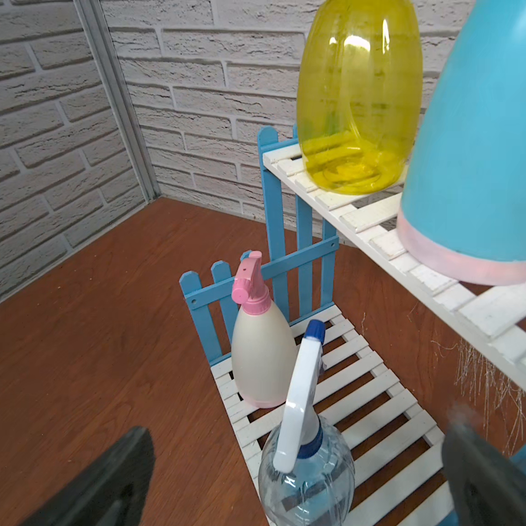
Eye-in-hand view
- delta to the yellow bottle near (360, 82) (gripper frame): 1.4 inches right, 3.9 inches up, 6.0 inches forward
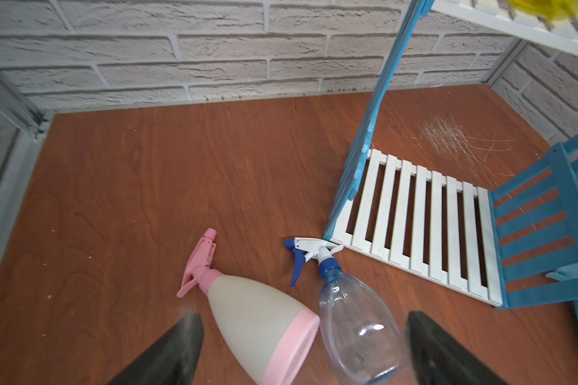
- delta to the yellow bottle near (551, 7) (gripper frame): 7.8 inches right, 5.4 inches up, 6.3 inches forward
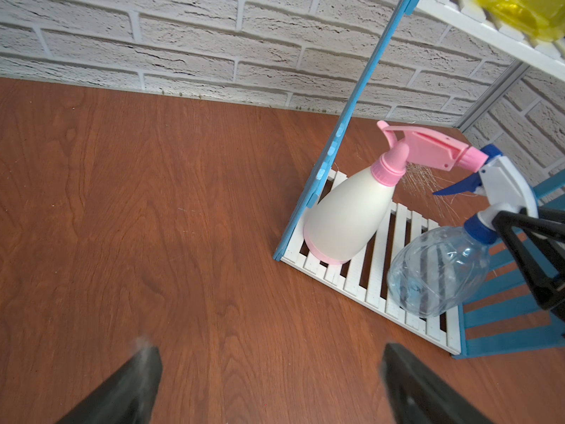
- delta to the yellow bottle (gripper frame): 8.3 inches right, 5.3 inches up, 6.6 inches forward
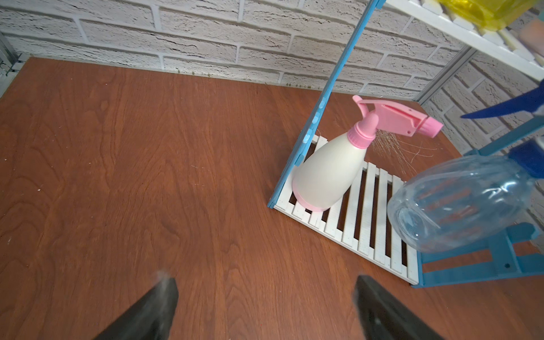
- delta to the yellow bottle (gripper frame): 8.3 inches right, 5.2 inches up, 6.4 inches forward
